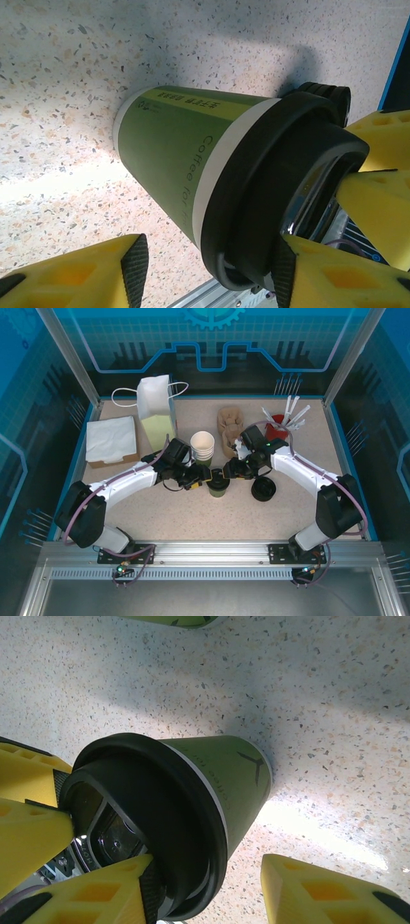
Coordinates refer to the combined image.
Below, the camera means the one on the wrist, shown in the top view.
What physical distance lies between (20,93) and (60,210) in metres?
0.073

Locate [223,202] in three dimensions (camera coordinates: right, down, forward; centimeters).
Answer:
(0.6, 1.6, 8.6)

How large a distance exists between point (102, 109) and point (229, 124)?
0.313 feet

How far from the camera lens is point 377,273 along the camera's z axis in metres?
0.063

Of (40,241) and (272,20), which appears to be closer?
(40,241)

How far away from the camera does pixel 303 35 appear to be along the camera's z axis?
0.898 ft

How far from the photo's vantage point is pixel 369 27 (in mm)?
378

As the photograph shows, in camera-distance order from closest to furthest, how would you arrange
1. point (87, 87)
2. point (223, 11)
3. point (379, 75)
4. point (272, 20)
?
point (87, 87) < point (223, 11) < point (272, 20) < point (379, 75)

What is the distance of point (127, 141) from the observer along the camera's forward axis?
5.83 inches

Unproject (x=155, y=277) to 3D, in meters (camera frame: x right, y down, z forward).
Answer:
(-0.046, 0.114, 0.246)

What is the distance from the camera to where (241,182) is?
84mm

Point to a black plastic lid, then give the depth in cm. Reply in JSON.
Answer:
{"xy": [286, 191], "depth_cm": 8.3}

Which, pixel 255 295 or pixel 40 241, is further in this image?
pixel 255 295

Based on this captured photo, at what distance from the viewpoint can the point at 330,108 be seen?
0.102 m

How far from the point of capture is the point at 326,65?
328 mm

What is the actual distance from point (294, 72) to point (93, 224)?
0.245 metres

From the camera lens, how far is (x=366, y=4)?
34.8 centimetres

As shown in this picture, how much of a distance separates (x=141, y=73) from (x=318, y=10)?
0.218 metres
